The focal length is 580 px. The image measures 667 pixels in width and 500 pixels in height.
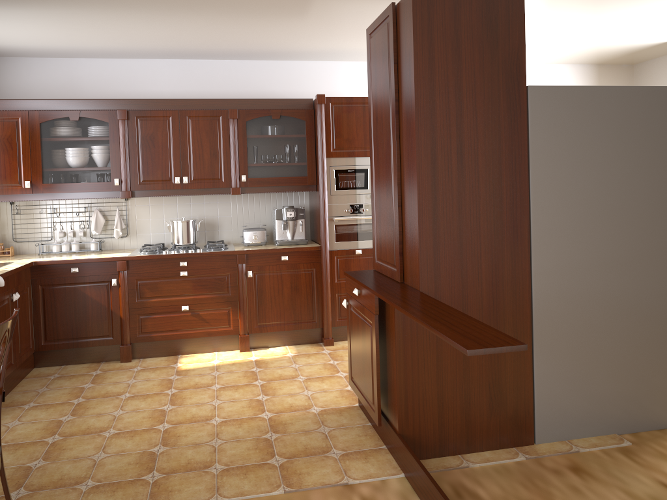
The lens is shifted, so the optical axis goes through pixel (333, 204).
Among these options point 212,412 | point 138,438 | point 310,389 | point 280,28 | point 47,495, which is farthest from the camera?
point 280,28

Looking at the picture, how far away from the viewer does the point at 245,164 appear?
15.4 feet

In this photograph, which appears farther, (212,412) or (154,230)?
(154,230)

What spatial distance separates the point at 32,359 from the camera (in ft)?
14.1

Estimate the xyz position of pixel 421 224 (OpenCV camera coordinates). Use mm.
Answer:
(409, 94, 2670)

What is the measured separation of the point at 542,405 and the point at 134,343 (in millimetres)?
3050

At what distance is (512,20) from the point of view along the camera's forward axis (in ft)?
8.98

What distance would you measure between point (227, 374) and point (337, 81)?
2.76 m

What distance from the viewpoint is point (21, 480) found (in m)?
2.62

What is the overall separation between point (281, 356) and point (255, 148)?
5.49 ft

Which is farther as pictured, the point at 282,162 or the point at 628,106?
the point at 282,162

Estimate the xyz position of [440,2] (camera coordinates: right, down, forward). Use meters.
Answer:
(0.50, -0.93, 2.66)

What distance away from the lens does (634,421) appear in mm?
2929

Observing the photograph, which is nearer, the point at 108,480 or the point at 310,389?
the point at 108,480

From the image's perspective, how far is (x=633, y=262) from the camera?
2.91 metres

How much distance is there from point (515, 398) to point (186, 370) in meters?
2.39

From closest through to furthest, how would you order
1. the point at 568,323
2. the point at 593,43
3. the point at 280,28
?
1. the point at 568,323
2. the point at 280,28
3. the point at 593,43

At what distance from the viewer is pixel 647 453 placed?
271cm

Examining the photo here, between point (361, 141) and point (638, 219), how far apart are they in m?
2.35

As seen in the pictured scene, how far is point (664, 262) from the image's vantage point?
2.94 m

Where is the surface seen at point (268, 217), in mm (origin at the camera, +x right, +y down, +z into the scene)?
(-586, 119, 5208)

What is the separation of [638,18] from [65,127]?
4.34 meters

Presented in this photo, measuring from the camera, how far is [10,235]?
478cm
